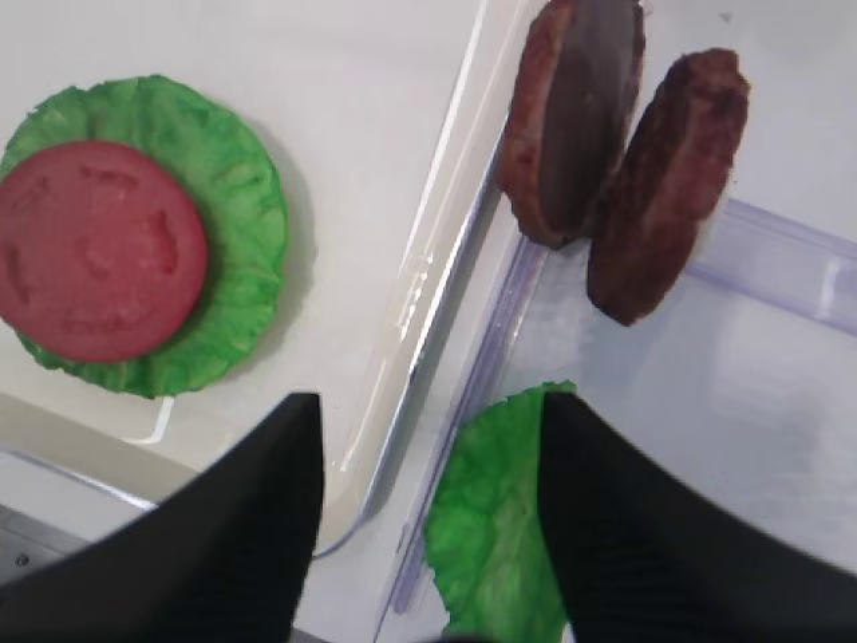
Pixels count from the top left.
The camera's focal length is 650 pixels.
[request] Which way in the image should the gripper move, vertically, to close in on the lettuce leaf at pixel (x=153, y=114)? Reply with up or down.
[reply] Up
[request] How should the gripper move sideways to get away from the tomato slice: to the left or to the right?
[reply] Right
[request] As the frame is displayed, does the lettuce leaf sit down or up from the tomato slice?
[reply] Up
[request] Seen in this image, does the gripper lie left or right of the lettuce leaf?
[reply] Right
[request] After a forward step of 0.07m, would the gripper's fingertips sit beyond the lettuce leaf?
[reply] No
